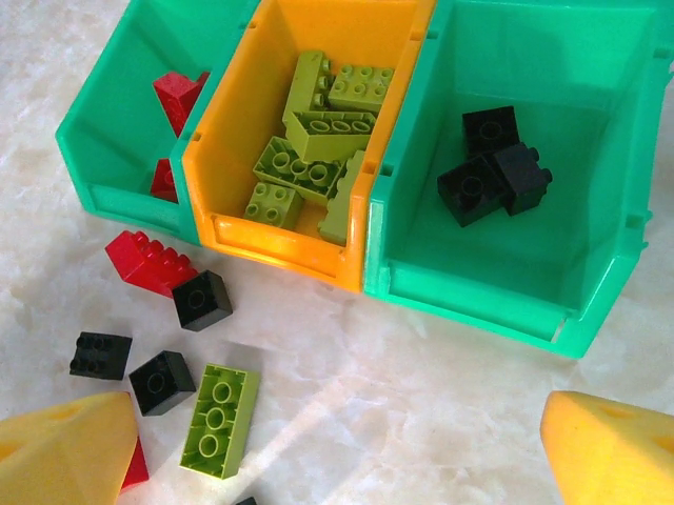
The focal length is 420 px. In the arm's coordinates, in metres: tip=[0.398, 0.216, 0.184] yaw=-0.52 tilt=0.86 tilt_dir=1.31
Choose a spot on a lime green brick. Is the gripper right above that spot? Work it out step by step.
Lime green brick: at (228, 391)
Going straight down, the gripper lands at: (419, 414)
Offset right in the image ≈ -0.123 m
Offset up in the image ≈ 0.015 m
Image right, in the arm's axes = (cos(yaw), sin(yaw)) = (cos(-0.52), sin(-0.52)) = (0.868, -0.497)
Image up, in the arm's axes = (-sin(yaw), cos(yaw)) = (0.497, 0.868)
Move = offset right · image right + offset up · image up = -0.123 · (0.868, -0.497) + 0.015 · (0.497, 0.868) = (-0.099, 0.074) m
New position = tip + move = (0.398, 0.216) + (-0.099, 0.074) = (0.299, 0.290) m
Distance to move = √((-0.099)² + 0.074²) = 0.124 m
Lined up (within 0.02 m)? 0.124 ≥ 0.02, so no
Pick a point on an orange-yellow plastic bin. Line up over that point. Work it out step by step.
Orange-yellow plastic bin: at (359, 32)
Going straight down, the gripper lands at: (419, 414)
Offset right in the image ≈ -0.015 m
Offset up in the image ≈ 0.245 m
Image right, in the arm's axes = (cos(yaw), sin(yaw)) = (cos(-0.52), sin(-0.52)) = (0.868, -0.497)
Image up, in the arm's axes = (-sin(yaw), cos(yaw)) = (0.497, 0.868)
Move = offset right · image right + offset up · image up = -0.015 · (0.868, -0.497) + 0.245 · (0.497, 0.868) = (0.109, 0.220) m
New position = tip + move = (0.398, 0.216) + (0.109, 0.220) = (0.507, 0.436) m
Distance to move = √(0.109² + 0.220²) = 0.246 m
Lined up already (within 0.02 m)? 0.246 ≥ 0.02, so no
